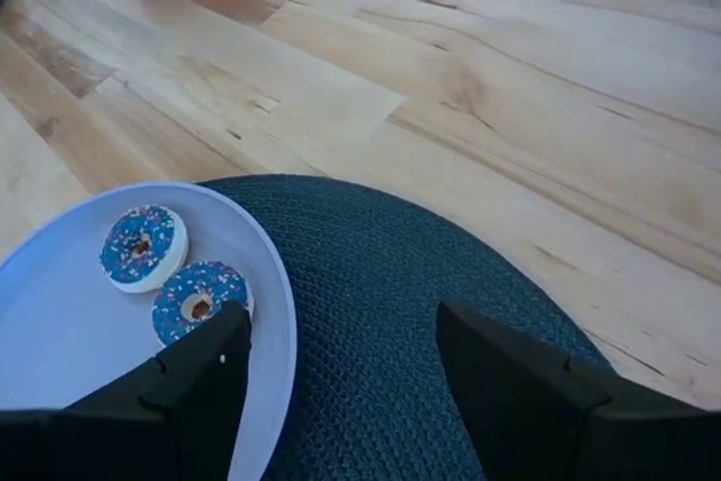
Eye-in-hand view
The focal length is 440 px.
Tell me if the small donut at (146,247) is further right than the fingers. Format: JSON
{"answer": false}
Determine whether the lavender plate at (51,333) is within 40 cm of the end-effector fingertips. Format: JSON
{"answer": true}
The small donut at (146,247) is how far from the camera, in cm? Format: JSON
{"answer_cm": 22.5}
